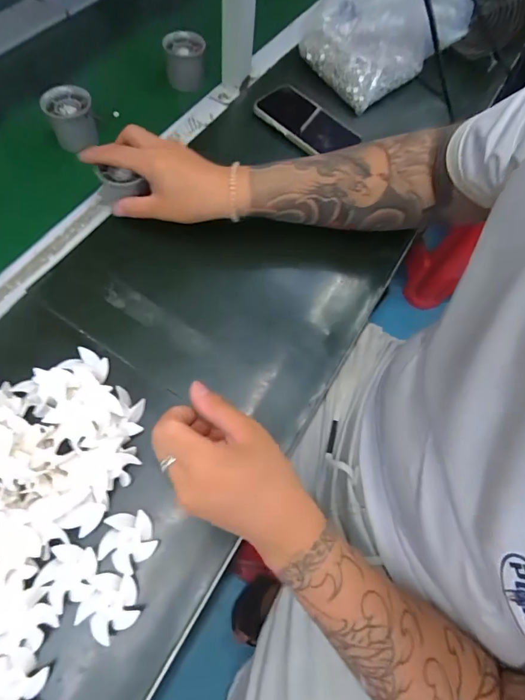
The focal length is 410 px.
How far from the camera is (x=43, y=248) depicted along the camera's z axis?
0.425m

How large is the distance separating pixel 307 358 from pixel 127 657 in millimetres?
281

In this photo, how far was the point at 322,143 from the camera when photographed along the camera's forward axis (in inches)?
20.70

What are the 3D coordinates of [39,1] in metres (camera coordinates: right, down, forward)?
(-0.366, -0.572, 0.620)

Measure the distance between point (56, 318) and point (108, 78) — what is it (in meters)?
0.363

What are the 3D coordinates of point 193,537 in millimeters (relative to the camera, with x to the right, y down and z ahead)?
(-58, 155, 345)

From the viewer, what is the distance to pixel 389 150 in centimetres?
40.2

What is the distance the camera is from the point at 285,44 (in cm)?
60.7

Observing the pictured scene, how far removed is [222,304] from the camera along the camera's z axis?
41.9 cm

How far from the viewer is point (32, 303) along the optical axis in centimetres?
39.1

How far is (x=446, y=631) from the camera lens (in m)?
0.330

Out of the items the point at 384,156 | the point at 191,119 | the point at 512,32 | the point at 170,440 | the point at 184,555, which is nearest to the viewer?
the point at 170,440

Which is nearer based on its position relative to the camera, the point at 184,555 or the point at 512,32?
the point at 184,555

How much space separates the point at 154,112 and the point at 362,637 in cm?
64.9

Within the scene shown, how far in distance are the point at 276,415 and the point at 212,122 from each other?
1.316 feet

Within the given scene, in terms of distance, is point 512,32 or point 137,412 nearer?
point 137,412

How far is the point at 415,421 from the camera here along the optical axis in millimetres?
369

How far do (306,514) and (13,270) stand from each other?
0.369 metres

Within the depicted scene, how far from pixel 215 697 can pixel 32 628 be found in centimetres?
101.3

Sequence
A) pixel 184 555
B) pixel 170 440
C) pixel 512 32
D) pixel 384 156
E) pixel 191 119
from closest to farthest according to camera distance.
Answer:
pixel 170 440, pixel 184 555, pixel 384 156, pixel 191 119, pixel 512 32

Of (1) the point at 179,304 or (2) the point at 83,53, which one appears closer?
(1) the point at 179,304

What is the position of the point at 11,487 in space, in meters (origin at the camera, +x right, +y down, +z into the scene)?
(-0.192, 0.105, 0.307)

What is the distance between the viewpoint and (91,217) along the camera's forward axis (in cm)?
44.5
